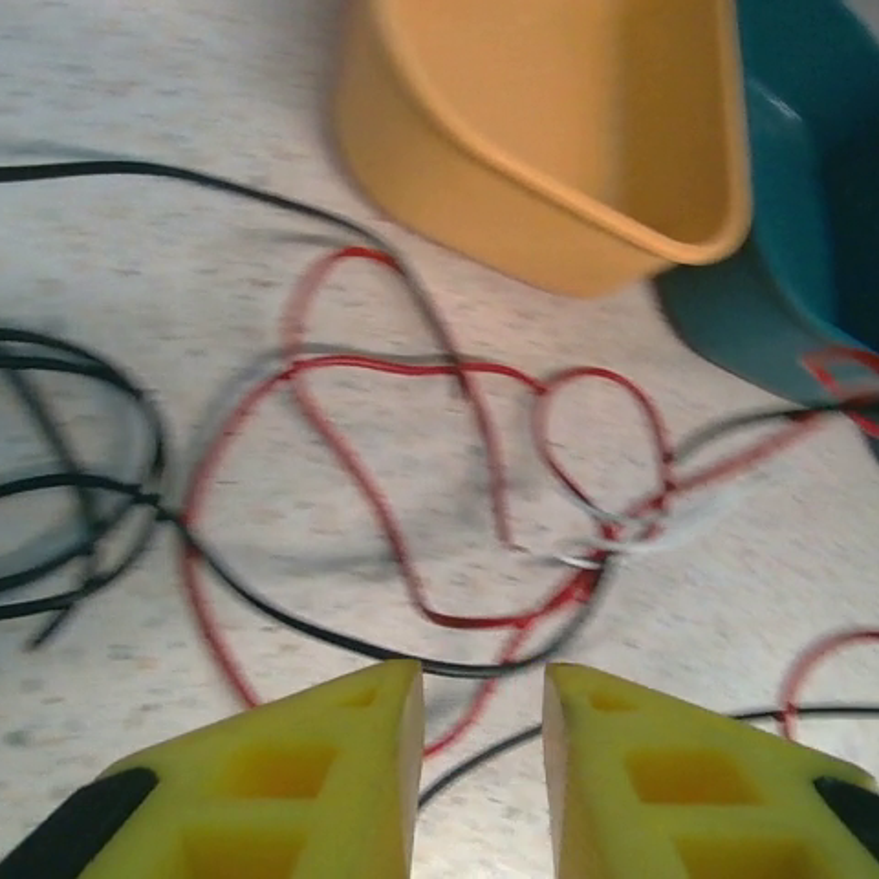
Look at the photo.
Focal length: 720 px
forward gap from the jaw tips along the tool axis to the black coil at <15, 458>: 88mm
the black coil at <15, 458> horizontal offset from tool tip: Left: 119mm
